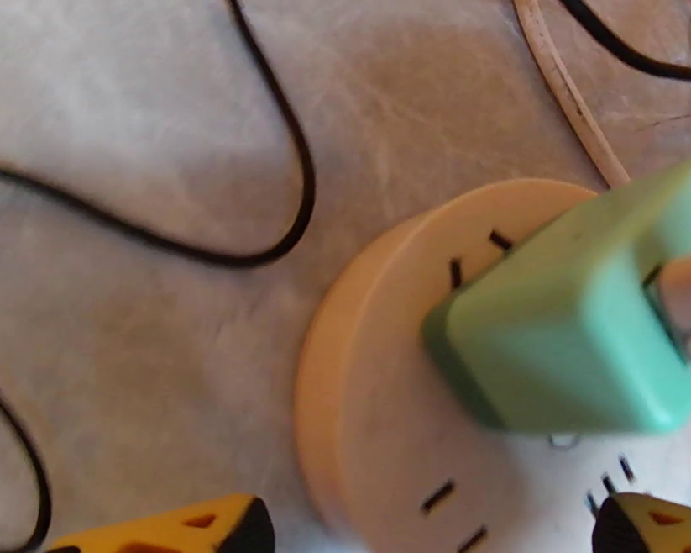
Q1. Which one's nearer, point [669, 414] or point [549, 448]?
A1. Point [669, 414] is closer.

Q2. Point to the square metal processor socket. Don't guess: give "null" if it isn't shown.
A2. null

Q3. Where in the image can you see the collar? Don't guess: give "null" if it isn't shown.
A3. null

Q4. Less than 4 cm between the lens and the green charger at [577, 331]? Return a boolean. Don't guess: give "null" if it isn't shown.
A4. false

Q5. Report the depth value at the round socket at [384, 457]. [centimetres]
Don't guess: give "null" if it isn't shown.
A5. Roughly 9.4 cm.

